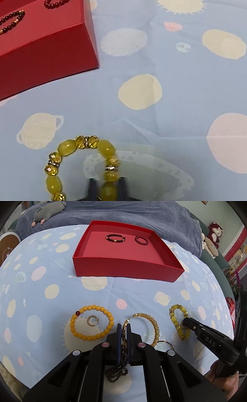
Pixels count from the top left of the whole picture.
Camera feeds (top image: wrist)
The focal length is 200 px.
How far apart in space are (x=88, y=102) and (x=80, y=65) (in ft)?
0.121

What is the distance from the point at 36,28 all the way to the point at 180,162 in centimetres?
24.9

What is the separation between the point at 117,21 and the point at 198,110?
0.141 meters

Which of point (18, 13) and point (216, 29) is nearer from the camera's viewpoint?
point (216, 29)

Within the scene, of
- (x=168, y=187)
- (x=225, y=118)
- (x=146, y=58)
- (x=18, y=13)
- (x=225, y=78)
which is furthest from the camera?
(x=18, y=13)

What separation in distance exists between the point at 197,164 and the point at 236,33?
0.156 m

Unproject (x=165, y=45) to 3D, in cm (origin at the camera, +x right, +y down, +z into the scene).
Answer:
(4.0, -5.3, 18.7)

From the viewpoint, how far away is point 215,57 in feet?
0.562

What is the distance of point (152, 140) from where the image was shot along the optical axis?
0.443 feet

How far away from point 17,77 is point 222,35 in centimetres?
20.6

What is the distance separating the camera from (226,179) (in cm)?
11.1

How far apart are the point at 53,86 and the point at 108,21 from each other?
0.105 m

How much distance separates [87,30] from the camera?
0.485 ft

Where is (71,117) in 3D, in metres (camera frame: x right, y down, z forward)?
(-0.041, 0.013, 0.156)

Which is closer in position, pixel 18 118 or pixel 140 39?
pixel 18 118

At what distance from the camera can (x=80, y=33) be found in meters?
0.148

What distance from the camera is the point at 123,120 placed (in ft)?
0.482

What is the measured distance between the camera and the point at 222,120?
13.5cm

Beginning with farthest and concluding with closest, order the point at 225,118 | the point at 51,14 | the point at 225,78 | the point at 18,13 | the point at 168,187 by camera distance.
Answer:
the point at 18,13 > the point at 51,14 > the point at 225,78 > the point at 225,118 > the point at 168,187

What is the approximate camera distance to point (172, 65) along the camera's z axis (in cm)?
17.2

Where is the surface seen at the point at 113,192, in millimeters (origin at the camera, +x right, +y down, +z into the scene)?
(-6, 56, 115)

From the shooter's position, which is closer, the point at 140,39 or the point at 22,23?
the point at 140,39

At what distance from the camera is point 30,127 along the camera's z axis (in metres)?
0.157
